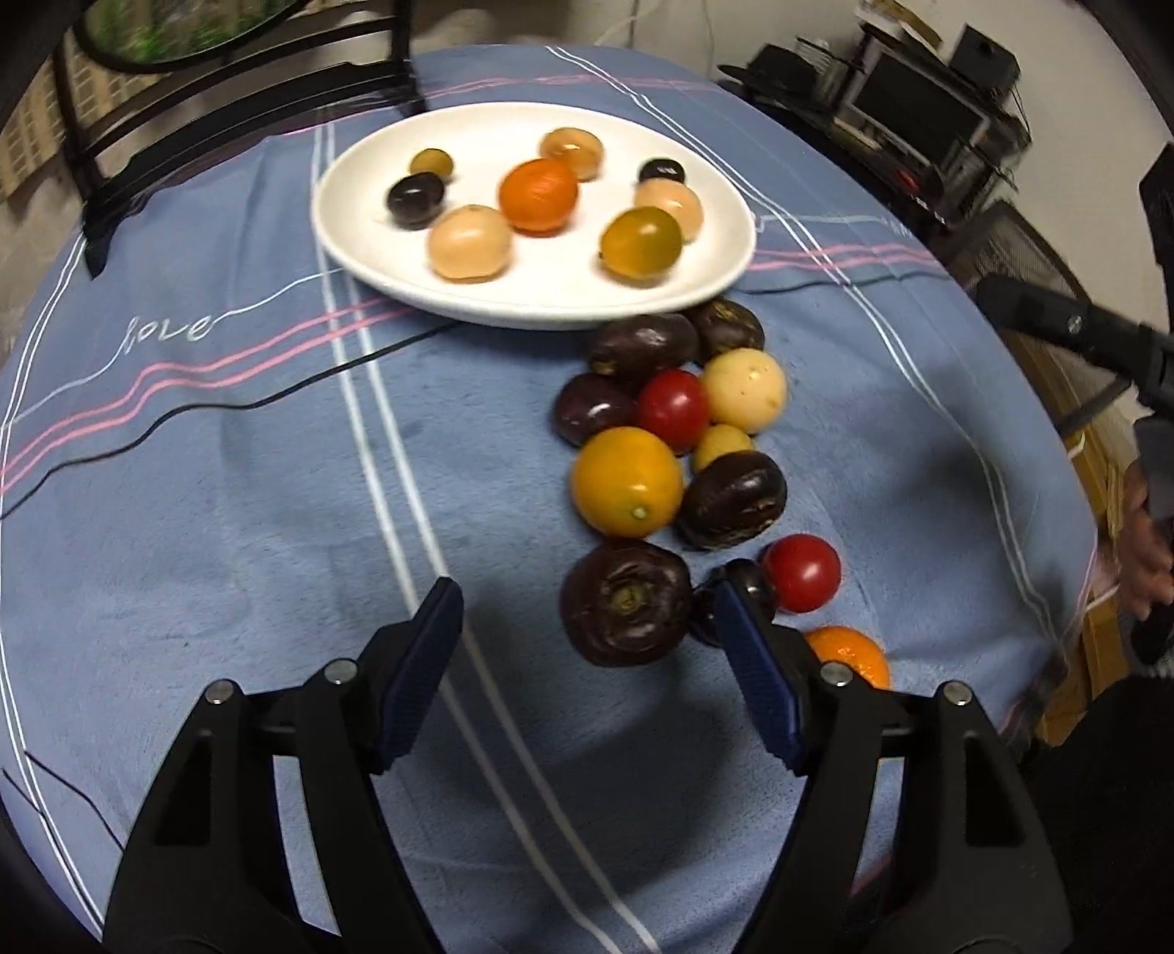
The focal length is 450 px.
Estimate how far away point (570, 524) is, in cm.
16.4
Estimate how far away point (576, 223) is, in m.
0.237
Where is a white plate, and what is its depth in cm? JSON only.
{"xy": [556, 286], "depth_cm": 20.8}
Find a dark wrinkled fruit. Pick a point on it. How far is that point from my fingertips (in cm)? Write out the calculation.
Where the fingertips would meet: at (585, 582), depth ≈ 13.1 cm
Dark wrinkled fruit: at (625, 597), depth ≈ 13.8 cm
Forward = object depth − fingertip depth = 13.8 − 13.1 = 0.7 cm
Right of the fingertips ≈ 1.3 cm
Down from the fingertips ≈ 0.7 cm
Total distance = √(forward² + right² + down²) = √(0.7² + 1.3² + 0.7²) = 1.6 cm
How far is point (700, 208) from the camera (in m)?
0.232
